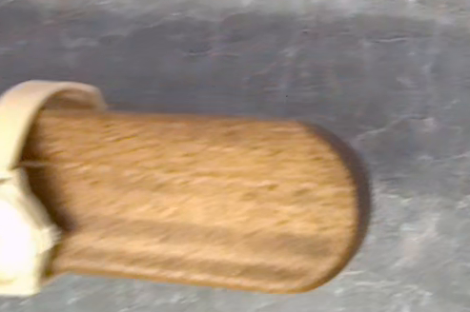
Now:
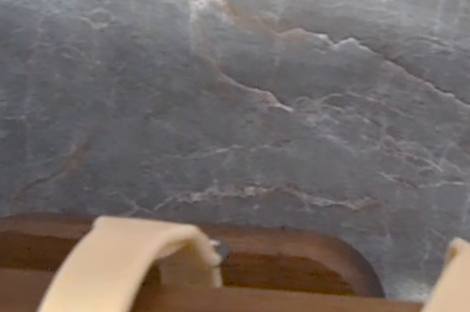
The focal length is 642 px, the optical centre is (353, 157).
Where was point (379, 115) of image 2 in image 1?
hidden
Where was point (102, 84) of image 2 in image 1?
hidden
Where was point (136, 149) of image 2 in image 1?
hidden
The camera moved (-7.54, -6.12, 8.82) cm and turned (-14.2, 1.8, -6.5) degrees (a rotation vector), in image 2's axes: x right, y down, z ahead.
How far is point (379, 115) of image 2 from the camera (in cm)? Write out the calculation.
Same point in image 1: hidden, so can't triangulate
Depth by eye ≈ 18.2 cm
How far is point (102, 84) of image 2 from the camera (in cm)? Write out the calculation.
Same point in image 1: hidden, so can't triangulate
Depth by eye ≈ 19.0 cm
